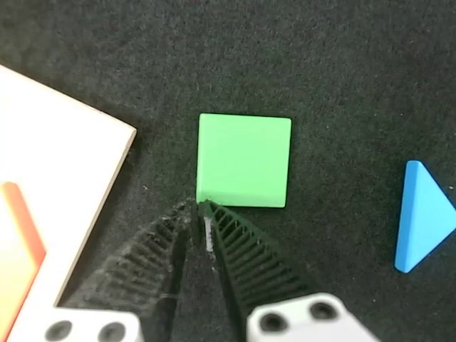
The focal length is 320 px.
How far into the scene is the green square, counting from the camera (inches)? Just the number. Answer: 5.0
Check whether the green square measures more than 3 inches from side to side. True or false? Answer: False.
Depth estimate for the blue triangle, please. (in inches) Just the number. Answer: 5.4
